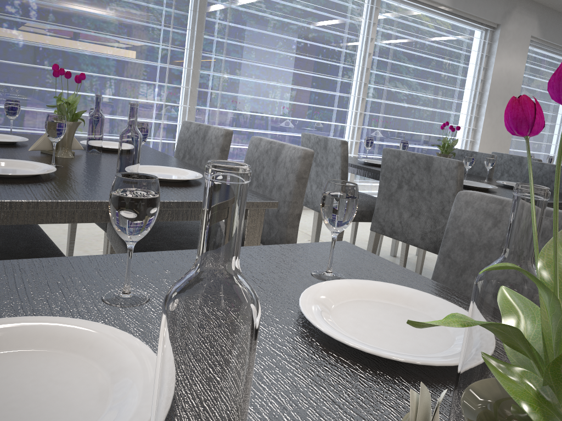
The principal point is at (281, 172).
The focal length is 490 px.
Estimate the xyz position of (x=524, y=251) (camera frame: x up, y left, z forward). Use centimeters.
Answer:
(-6, -17, 34)

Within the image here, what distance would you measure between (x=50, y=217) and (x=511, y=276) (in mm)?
893

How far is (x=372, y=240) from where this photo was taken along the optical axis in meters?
2.16

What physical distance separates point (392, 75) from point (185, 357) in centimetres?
494

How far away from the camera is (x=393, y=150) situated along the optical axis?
2.03 meters

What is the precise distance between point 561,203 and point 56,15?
3106mm

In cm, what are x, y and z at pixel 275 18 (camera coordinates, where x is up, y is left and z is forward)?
(129, 5, 407)

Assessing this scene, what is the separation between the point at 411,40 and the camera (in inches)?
196

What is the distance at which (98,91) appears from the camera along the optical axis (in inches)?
134

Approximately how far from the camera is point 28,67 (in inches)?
124

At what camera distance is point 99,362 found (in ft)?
1.32

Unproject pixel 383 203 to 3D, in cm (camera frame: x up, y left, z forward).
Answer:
(-13, -44, 211)

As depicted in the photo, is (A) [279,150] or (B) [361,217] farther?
(B) [361,217]

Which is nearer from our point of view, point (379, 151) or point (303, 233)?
point (303, 233)

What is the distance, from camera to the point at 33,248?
1.16 meters

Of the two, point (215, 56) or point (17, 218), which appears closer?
point (17, 218)

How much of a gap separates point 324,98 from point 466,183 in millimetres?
2441

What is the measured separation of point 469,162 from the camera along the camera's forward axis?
7.41ft

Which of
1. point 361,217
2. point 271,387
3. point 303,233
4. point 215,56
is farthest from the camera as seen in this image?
point 215,56

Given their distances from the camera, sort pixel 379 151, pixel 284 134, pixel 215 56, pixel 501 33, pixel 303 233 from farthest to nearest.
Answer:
pixel 501 33
pixel 379 151
pixel 284 134
pixel 215 56
pixel 303 233

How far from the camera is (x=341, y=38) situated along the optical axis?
448cm

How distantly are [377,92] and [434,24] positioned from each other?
0.94 m

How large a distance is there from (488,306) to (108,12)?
3388 mm
